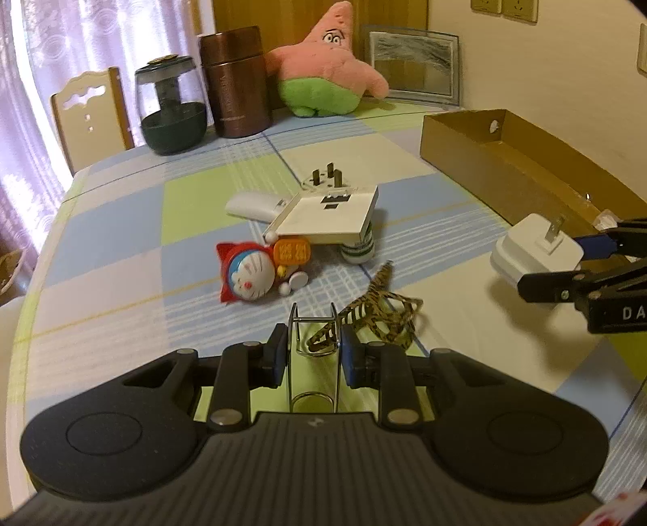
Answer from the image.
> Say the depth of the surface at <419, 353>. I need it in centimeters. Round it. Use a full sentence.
In this image, the depth of the surface at <419, 353> is roughly 20 centimeters.
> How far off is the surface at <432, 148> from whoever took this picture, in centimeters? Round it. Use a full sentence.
The estimated depth of the surface at <432, 148> from the camera is 37 centimeters.
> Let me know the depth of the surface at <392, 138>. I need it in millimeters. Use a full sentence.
The distance from the camera to the surface at <392, 138> is 455 millimeters.
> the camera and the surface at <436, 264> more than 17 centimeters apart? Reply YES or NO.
YES.
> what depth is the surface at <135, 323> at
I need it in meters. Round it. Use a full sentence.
Looking through the camera, the surface at <135, 323> is about 0.23 meters away.
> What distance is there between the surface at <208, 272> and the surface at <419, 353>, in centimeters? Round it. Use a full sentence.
The straight-line distance between the surface at <208, 272> and the surface at <419, 353> is 20 centimeters.
